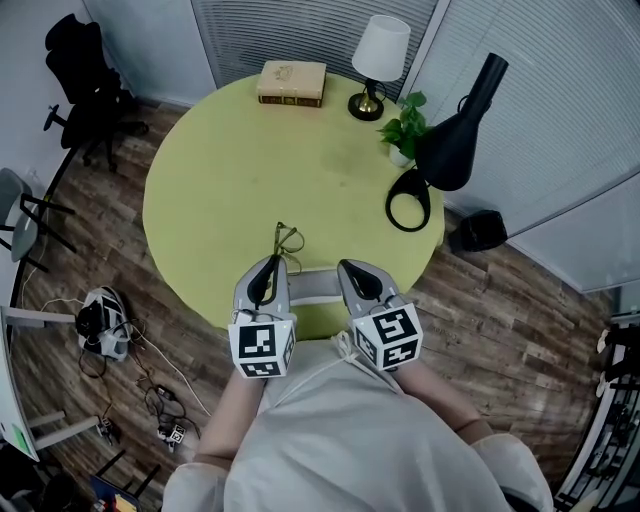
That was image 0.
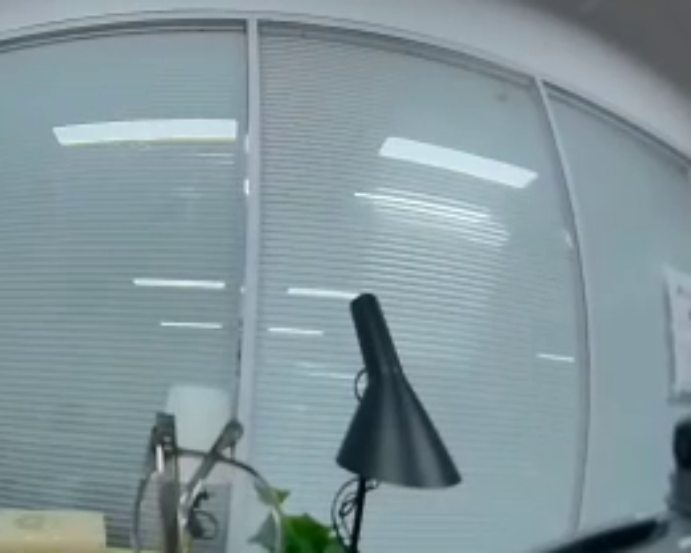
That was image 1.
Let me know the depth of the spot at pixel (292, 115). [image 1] Depth: 1.286 meters.
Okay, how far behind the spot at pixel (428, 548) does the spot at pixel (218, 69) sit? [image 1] 0.320 meters behind.
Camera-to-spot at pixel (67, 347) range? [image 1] The camera is 0.845 meters from the spot at pixel (67, 347).
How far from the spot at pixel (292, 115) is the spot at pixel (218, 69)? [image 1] About 0.295 meters.
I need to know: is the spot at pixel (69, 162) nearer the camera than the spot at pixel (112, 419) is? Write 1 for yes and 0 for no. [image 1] 0
